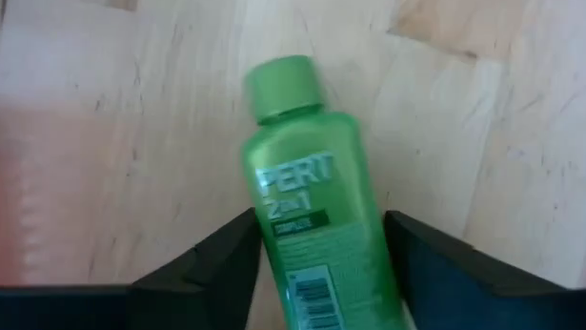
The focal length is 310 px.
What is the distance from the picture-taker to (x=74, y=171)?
0.105 metres

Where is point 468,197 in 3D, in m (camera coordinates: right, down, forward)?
(0.063, 0.012, 0.109)

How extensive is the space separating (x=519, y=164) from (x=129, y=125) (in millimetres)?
138

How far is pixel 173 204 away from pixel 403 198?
0.080 m

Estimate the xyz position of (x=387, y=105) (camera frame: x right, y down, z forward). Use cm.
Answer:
(3.3, -2.1, 10.7)

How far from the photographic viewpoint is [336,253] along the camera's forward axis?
0.081 metres

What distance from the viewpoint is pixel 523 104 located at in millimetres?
108

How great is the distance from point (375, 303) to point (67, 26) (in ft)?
0.427

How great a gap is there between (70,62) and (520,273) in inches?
5.54

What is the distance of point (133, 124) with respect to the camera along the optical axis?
0.345ft

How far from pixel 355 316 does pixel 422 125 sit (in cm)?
6.7

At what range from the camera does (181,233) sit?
10.7cm

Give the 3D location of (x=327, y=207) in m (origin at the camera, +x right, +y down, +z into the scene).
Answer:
(0.009, 0.011, 0.080)

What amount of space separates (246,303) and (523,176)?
105 mm

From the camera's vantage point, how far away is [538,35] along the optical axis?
10.7 centimetres

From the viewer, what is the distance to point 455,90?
0.352 ft

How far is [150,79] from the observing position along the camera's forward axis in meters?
0.105

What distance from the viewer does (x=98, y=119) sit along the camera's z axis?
105 mm
